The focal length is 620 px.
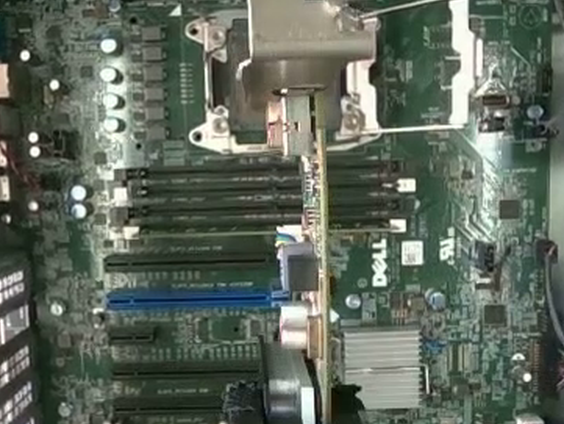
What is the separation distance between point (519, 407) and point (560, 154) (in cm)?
14.4

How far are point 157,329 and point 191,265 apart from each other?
0.043m

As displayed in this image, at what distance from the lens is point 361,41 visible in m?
0.133

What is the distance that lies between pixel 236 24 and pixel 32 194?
5.64 inches

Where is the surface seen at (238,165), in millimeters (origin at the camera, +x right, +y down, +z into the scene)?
(-24, -25, 330)

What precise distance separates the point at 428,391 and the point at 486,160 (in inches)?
5.15

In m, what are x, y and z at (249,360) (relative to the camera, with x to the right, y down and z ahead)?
(-0.018, 0.083, 0.341)

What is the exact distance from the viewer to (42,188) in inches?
12.91

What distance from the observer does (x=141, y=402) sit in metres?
0.341

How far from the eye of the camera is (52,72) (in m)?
0.328

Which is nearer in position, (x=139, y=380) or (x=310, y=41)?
(x=310, y=41)

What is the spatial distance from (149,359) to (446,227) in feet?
0.588

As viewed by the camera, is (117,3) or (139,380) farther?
(139,380)

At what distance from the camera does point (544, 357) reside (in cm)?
34.4

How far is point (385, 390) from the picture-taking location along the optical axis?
33.9cm

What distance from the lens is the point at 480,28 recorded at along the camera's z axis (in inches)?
12.99

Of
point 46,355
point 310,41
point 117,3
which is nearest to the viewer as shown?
point 310,41

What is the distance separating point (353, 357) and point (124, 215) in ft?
0.478

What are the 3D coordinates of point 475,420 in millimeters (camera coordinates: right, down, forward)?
(109, 117, 346)

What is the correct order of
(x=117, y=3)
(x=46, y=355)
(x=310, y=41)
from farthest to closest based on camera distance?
(x=46, y=355), (x=117, y=3), (x=310, y=41)

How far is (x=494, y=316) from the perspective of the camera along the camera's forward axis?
13.42 inches

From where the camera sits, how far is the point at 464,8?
281 mm
